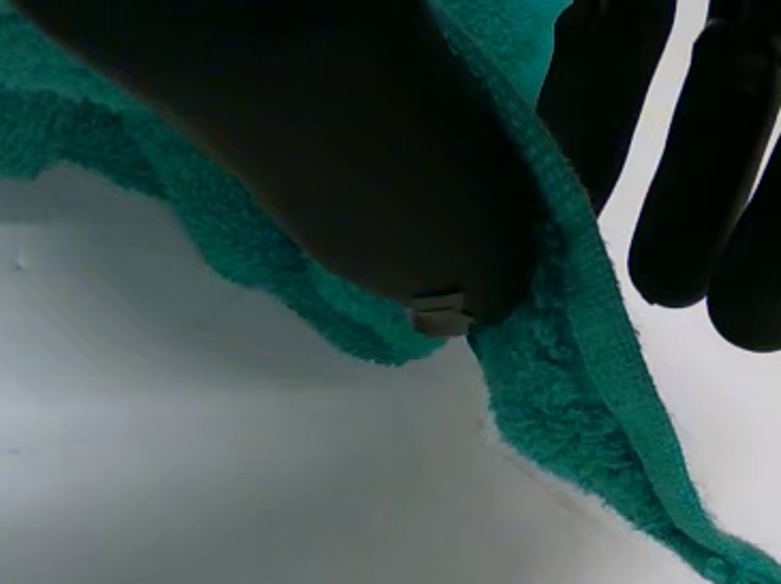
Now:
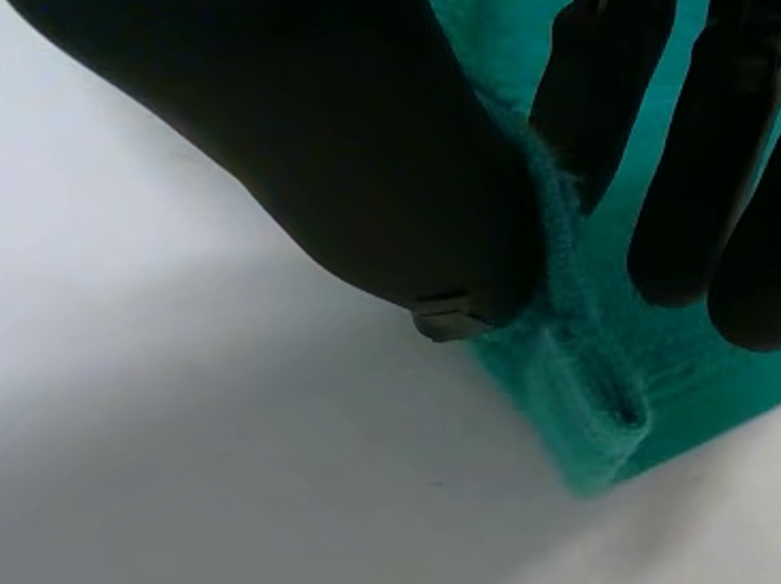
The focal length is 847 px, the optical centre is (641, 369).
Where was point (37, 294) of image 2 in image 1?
out of view
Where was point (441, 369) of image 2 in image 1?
out of view
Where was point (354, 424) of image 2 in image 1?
out of view
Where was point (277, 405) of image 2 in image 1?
out of view
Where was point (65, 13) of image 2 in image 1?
on the gripper
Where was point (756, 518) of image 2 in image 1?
out of view
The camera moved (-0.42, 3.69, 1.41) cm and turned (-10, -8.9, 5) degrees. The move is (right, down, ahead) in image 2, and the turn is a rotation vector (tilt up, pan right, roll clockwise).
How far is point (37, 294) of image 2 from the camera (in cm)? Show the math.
Match in image 1: out of view, so can't triangulate
Depth by eye ≈ 14.3 cm
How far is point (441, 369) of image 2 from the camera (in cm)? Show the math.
Match in image 1: out of view, so can't triangulate
Depth by eye ≈ 17.6 cm
